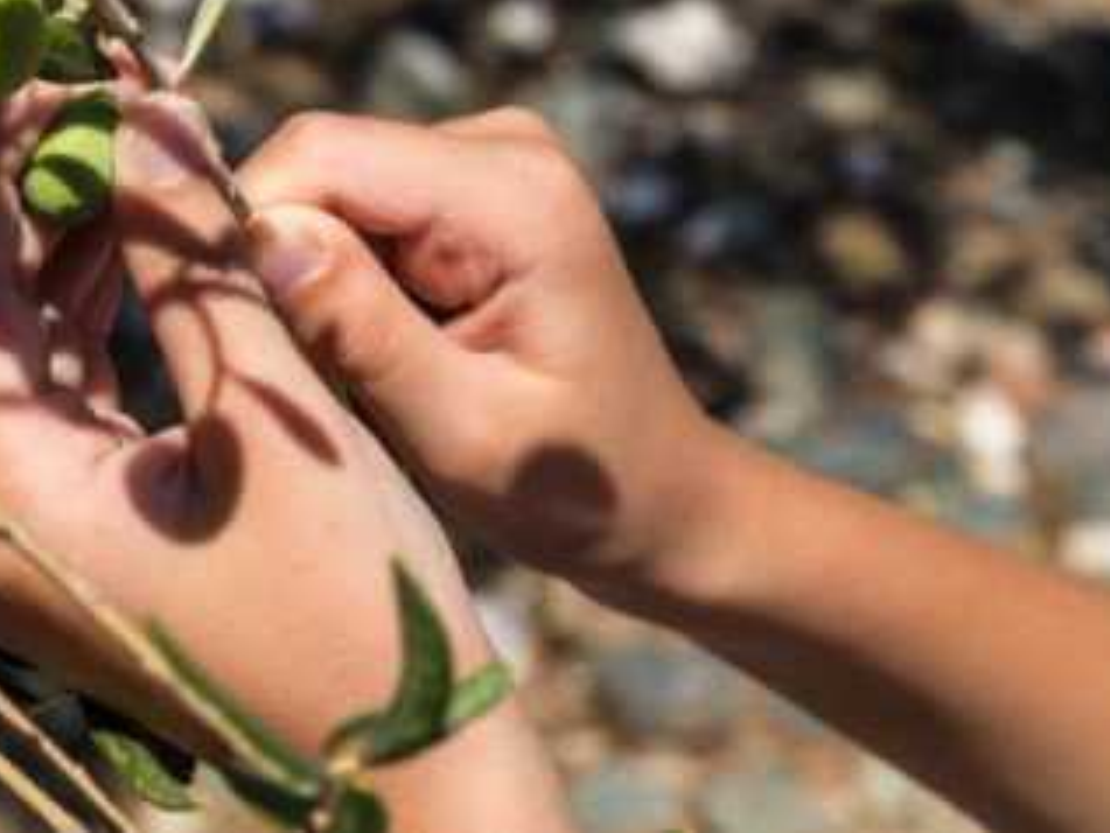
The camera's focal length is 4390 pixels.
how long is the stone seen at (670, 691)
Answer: approximately 5 cm
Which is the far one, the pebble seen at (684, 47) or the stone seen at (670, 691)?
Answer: the pebble
